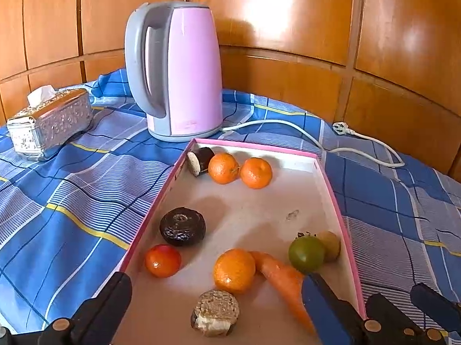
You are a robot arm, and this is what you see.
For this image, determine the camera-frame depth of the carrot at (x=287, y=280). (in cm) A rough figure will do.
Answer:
18 cm.
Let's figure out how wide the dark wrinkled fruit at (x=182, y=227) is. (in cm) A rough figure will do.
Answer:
4 cm.
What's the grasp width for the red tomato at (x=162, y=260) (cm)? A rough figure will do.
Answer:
3 cm.
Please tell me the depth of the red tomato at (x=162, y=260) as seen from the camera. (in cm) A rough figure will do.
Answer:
19 cm.
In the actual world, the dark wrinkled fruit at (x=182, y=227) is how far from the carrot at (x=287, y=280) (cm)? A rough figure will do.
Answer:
10 cm.
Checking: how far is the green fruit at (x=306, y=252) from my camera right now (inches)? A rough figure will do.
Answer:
8 in.
